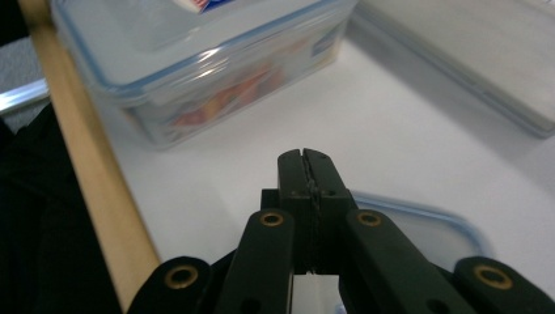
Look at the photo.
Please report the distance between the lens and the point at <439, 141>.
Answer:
21.5 cm
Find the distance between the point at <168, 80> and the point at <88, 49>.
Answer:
5.5 cm
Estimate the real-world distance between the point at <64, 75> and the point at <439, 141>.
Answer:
32.9 cm
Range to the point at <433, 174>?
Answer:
20.1 cm
